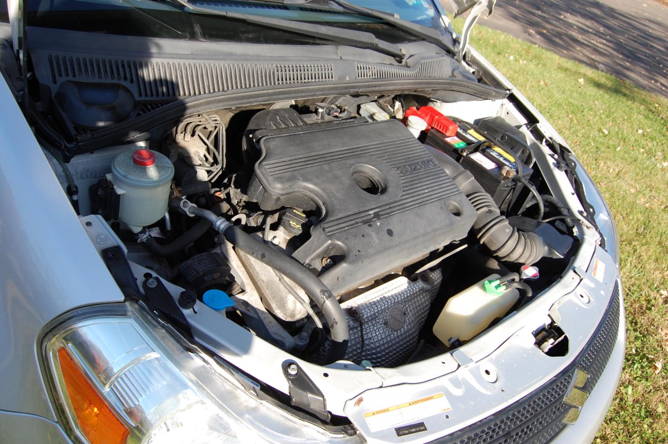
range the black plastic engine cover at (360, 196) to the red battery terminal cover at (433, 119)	2 ft
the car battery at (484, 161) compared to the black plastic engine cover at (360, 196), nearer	the black plastic engine cover
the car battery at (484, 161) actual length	1 ft
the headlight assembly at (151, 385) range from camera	3 ft
